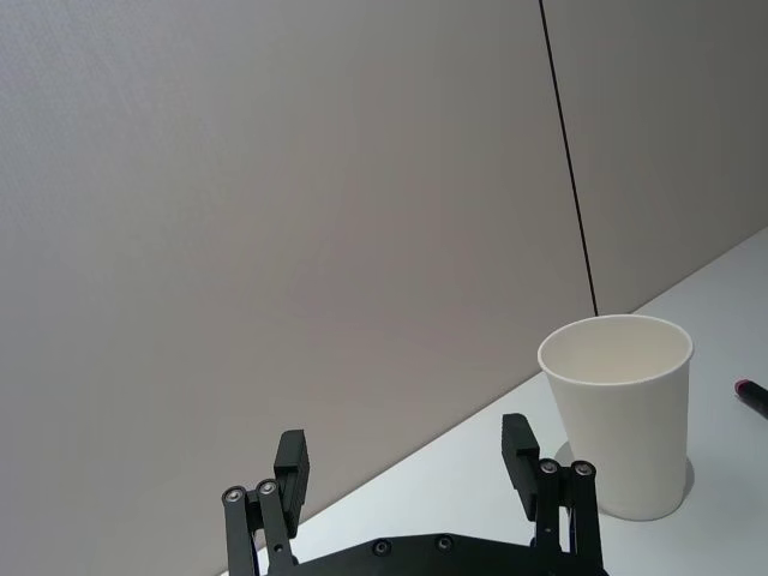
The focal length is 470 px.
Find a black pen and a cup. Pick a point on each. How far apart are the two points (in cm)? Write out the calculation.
Black pen: at (750, 393), depth ≈ 36.8 cm
Cup: at (615, 369), depth ≈ 33.7 cm
Gap across the image ≈ 12.5 cm
Depth gap = 36.8 - 33.7 = 3.1 cm
Distance = √(gap across the image² + depth gap²) = √(12.5² + 3.1²) = 12.9 cm
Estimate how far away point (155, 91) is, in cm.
30.5
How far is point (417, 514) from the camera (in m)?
0.37
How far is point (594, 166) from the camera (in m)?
0.51
